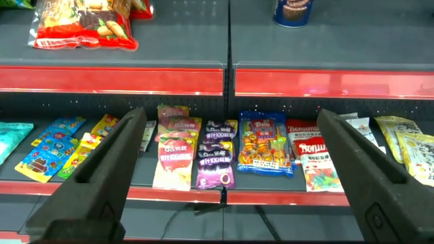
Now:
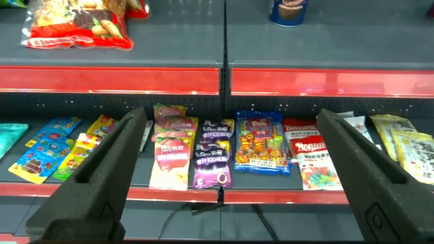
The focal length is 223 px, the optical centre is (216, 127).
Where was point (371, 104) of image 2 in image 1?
[376, 106]
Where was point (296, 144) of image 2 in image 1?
[300, 145]
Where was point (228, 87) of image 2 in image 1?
[232, 87]
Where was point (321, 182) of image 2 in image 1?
[324, 184]
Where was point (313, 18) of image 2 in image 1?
[318, 19]
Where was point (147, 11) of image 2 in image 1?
[152, 12]
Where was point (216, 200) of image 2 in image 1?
[219, 201]
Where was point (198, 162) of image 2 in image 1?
[201, 162]
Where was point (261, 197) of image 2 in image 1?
[264, 198]
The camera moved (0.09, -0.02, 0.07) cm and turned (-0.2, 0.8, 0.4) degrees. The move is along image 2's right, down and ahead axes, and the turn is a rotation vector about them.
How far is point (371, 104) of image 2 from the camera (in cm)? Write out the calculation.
Same point in image 1: (376, 106)
Lens distortion: small
Corrected for the turn = (376, 106) rotated by (0.2, -0.8, -0.4) degrees = (371, 104)
Disparity in x = 371 - 371 = 0 px, too small to triangulate
Depth ≈ 77.5 cm
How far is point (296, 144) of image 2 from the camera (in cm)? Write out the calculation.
Same point in image 1: (300, 145)
Lens distortion: small
Corrected for the turn = (300, 145) rotated by (0.2, -0.8, -0.4) degrees = (297, 144)
Disparity in x = 297 - 296 = 1 px, too small to triangulate
Depth ≈ 68.7 cm
